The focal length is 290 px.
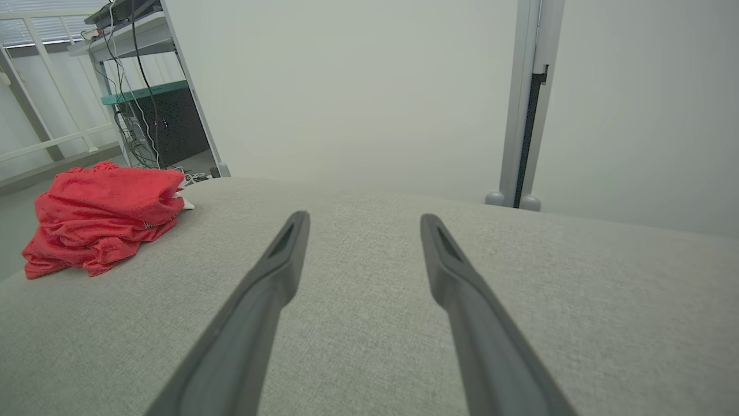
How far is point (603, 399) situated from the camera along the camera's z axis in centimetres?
15.3

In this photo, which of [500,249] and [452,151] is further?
[452,151]

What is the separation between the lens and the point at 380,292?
0.793ft

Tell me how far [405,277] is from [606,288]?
0.536 ft

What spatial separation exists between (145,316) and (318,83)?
2.054 feet

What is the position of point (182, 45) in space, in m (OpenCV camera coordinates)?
(-0.592, -0.512, 0.873)

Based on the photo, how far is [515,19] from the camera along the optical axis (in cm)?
47.2

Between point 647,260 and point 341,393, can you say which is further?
point 647,260

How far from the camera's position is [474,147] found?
1.996ft

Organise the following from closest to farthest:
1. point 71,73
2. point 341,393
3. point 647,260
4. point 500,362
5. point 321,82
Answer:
1. point 500,362
2. point 341,393
3. point 647,260
4. point 321,82
5. point 71,73

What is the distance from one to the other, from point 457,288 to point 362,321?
162 mm

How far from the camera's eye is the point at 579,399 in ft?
0.51

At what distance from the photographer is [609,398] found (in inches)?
6.03

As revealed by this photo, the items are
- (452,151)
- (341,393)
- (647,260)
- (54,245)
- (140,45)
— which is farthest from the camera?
(140,45)

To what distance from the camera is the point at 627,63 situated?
1.397 ft

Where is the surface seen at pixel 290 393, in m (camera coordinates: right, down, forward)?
(-0.051, 0.121, 0.179)

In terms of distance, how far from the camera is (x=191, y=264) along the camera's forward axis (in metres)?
0.31

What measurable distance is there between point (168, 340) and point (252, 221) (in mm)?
183

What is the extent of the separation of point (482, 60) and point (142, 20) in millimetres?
1215

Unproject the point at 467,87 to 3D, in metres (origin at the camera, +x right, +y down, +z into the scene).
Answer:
(0.197, -0.236, 0.558)

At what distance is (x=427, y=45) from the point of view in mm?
556

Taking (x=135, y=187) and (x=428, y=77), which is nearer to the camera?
(x=135, y=187)

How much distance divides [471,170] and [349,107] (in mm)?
335
